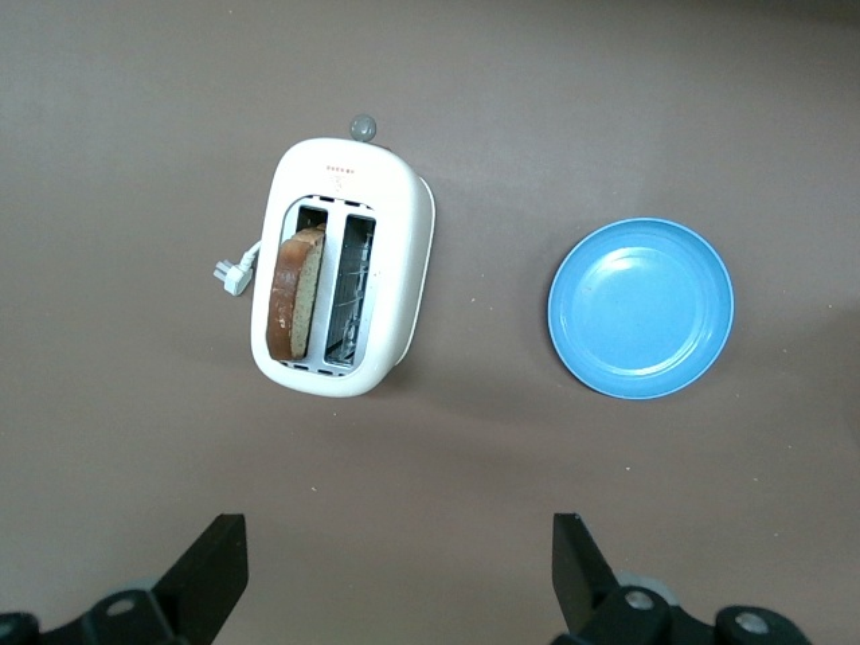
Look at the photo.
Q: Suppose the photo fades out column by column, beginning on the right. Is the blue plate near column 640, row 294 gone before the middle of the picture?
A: yes
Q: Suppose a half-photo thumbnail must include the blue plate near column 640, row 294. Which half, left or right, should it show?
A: right
